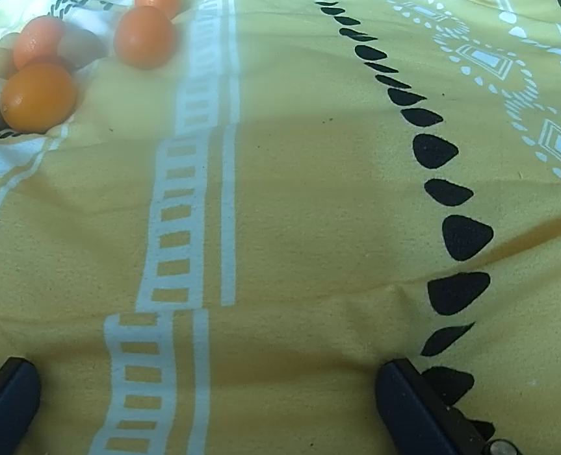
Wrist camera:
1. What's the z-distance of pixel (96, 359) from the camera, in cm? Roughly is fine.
Estimated at 9 centimeters.
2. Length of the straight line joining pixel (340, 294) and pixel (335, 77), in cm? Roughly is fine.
About 10 centimeters, straight-line.
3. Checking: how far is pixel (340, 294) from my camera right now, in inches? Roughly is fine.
Its depth is about 4 inches.
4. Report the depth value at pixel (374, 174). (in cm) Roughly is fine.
I'd say 13 centimeters.
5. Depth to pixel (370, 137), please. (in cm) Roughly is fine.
The camera is 14 centimeters from pixel (370, 137).
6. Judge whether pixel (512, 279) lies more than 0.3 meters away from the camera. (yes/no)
no
